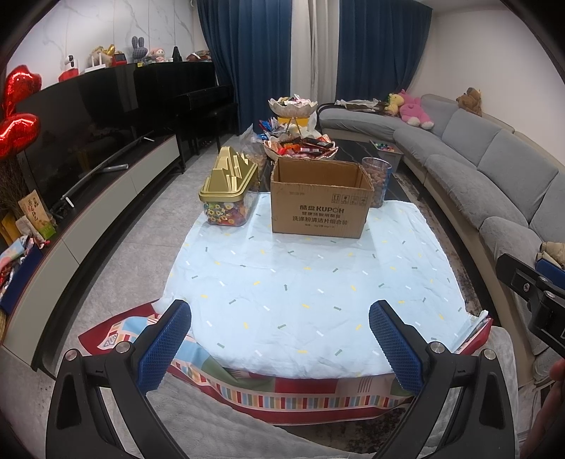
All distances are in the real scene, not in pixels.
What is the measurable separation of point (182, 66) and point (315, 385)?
8.428ft

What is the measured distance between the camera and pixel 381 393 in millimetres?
363

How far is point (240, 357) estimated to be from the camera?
0.329m

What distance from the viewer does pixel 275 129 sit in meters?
1.063

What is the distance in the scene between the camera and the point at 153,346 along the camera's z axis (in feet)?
0.224

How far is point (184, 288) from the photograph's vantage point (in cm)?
43.5

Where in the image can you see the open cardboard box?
[319,197]

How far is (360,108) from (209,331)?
237.3cm

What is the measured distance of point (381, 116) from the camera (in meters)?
1.824

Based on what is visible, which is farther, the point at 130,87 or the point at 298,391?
the point at 130,87

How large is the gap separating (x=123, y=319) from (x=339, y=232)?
52.0cm

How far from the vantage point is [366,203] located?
462 mm

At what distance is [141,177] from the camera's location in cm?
123.7

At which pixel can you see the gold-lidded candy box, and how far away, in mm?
(227, 192), 520 mm

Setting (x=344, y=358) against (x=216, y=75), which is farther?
(x=216, y=75)

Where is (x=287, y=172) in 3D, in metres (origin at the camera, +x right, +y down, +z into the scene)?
(0.021, -0.189, 0.586)

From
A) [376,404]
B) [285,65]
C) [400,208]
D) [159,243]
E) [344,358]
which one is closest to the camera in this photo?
[344,358]

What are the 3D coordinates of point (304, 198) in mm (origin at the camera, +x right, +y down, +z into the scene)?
(55, -92, 476)

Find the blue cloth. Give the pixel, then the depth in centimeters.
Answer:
[311,293], 42.7 centimeters

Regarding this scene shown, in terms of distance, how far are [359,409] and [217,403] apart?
0.341 meters
